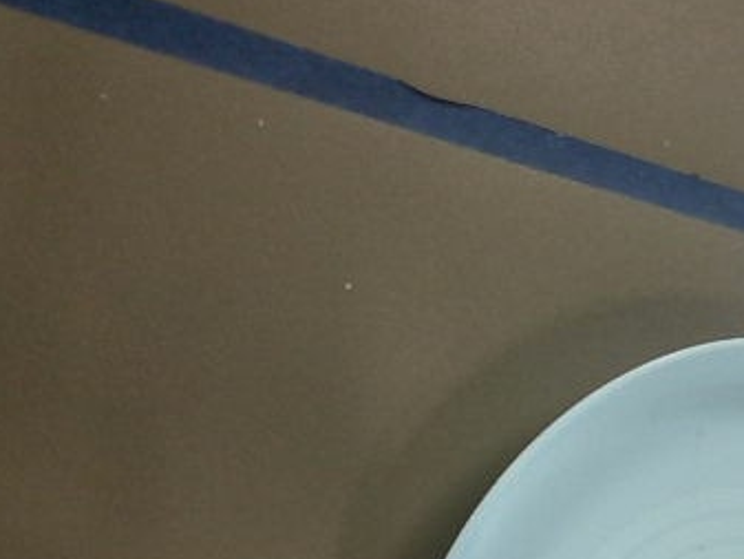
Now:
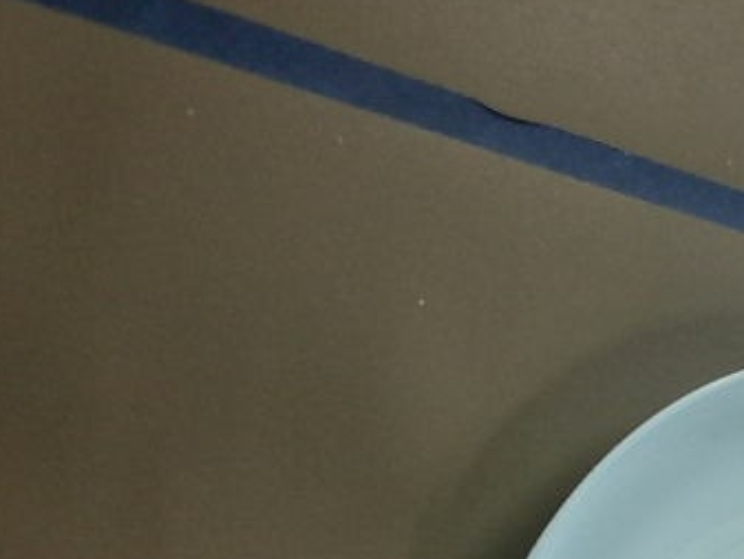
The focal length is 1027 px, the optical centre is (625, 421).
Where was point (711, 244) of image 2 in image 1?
[649, 225]
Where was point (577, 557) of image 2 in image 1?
[509, 541]
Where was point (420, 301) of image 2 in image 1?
[347, 285]
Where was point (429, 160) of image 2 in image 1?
[354, 142]
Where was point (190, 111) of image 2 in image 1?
[105, 95]
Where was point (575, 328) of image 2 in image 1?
[508, 311]
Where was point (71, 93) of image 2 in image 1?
out of view
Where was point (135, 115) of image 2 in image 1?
[48, 100]
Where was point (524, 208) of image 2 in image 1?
[454, 191]
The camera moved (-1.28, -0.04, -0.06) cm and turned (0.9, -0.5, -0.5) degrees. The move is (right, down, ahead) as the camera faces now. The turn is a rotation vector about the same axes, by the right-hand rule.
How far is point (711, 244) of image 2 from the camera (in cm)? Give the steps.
In image 1: (649, 225)
Lens distortion: small
Corrected for the turn = (649, 225) rotated by (-0.9, 0.5, 0.5) degrees = (660, 242)
Disparity in x = 660 - 711 = -51 px
Pixels from centre = 660 - 625 = 35 px
Depth = (focal length * move right - pixels from centre * move ahead) / disparity = (1027 * (-1.28) - 35 * (-0.06)) / (-51) = (-1314.56 - (-2.1)) / (-51) = -1312.46 / (-51) = 25.7 cm
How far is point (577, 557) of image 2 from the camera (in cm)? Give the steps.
In image 1: (509, 541)
Lens distortion: small
Corrected for the turn = (509, 541) rotated by (-0.9, 0.5, 0.5) degrees = (517, 556)
Disparity in x = 517 - 577 = -60 px
Pixels from centre = 517 - 625 = -108 px
Depth = (focal length * move right - pixels from centre * move ahead) / disparity = (1027 * (-1.28) - (-108) * (-0.06)) / (-60) = (-1314.56 - 6.48) / (-60) = -1321.04 / (-60) = 22.0 cm
